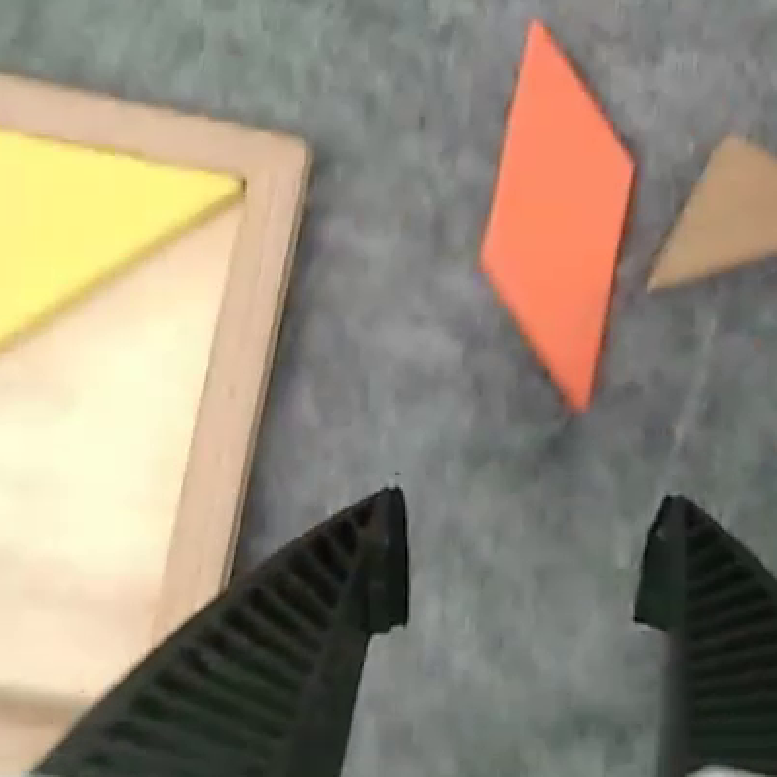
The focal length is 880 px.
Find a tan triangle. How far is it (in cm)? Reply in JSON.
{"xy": [748, 215], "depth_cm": 17.9}
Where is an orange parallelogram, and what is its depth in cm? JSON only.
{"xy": [555, 211], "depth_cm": 17.2}
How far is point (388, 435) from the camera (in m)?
0.17
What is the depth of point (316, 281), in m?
0.17
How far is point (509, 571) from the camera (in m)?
0.17
